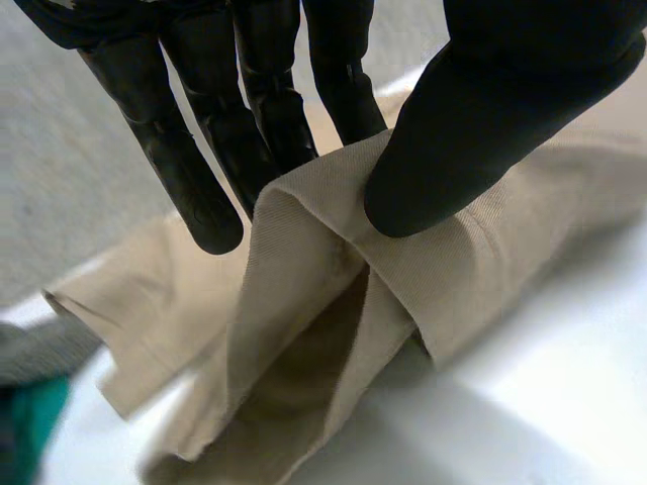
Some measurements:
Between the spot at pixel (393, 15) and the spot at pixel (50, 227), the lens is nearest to the spot at pixel (50, 227).
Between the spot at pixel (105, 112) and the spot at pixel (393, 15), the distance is 56.1 cm.
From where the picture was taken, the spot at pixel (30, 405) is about 24.2 cm away.
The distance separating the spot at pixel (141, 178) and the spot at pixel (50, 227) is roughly 13.8 cm.
